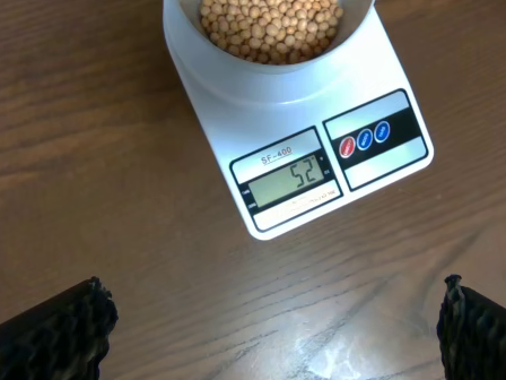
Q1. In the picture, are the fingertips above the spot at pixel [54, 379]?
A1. yes

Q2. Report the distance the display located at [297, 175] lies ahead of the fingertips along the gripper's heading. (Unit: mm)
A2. about 166 millimetres

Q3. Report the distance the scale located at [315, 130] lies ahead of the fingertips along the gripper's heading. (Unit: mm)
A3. about 181 millimetres

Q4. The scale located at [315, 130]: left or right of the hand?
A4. right

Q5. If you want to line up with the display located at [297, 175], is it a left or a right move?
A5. right

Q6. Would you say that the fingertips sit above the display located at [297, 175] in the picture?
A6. no

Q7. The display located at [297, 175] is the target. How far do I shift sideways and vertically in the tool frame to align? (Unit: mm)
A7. right by 13 millimetres and down by 43 millimetres

